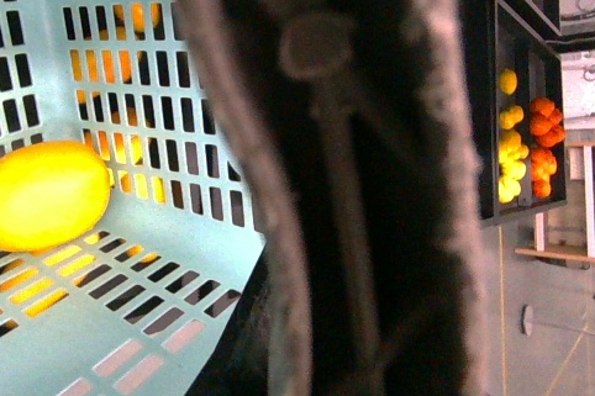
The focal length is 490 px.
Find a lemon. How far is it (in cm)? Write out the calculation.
Pixel: (41, 196)
Edge pixels: (24, 147), (49, 246)
Span in pixels = √((49 − 24)² + (246 − 147)²) = 102 px
Real span ≈ 6.3 cm
Distance = focal length × real span / span in pixels = 490 × 6.3 / 102 = 30.3 cm
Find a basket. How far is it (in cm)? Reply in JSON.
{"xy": [16, 26], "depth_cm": 31.1}
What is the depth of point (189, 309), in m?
0.26
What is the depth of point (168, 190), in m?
0.32
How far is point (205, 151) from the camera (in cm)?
29.5
